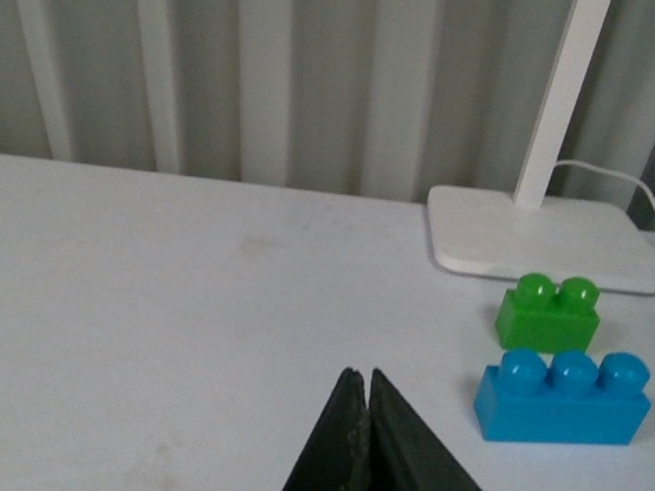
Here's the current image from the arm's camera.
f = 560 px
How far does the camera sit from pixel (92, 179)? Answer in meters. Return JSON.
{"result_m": 0.66}
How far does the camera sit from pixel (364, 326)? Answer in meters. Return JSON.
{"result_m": 0.45}
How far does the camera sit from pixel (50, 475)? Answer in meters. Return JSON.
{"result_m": 0.30}
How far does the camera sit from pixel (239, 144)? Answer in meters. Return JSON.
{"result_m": 0.73}
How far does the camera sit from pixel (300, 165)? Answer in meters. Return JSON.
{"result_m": 0.72}
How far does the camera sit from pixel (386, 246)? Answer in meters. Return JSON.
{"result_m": 0.56}
